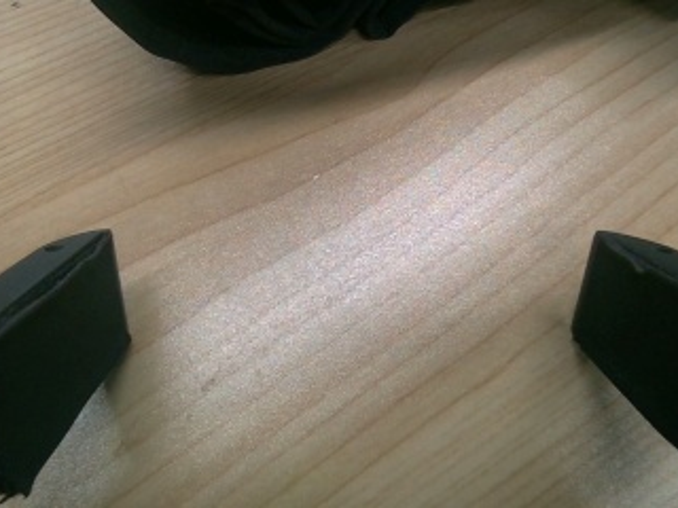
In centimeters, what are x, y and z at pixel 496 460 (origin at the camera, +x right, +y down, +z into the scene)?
(3.3, 4.3, 9.7)

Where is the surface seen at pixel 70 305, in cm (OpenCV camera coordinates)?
(-4.2, 0.8, 6.9)

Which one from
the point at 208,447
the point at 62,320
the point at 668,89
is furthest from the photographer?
the point at 668,89

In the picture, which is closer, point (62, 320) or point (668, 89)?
point (62, 320)

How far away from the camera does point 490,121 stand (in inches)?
5.11

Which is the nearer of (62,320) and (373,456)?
(62,320)

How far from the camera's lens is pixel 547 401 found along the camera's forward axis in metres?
0.102

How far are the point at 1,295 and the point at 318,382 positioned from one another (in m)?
0.061

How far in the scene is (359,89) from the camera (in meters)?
0.132

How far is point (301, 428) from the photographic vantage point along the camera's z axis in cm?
9.6

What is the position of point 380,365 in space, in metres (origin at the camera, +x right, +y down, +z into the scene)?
(0.009, 0.024, 0.101)

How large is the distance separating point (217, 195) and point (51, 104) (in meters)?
0.056

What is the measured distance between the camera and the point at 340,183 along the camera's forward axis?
0.120 metres

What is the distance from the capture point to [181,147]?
0.121m

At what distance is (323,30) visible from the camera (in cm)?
12.9

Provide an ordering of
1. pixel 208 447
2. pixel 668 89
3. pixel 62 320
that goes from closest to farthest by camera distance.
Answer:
1. pixel 62 320
2. pixel 208 447
3. pixel 668 89

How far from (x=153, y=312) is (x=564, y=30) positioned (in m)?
0.145

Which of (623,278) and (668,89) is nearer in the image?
(623,278)

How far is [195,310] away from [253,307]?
0.013 metres

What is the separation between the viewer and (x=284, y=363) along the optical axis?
3.96 inches

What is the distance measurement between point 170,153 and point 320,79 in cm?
4.8

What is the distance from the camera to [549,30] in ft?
0.472

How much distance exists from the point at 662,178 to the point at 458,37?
0.229 ft
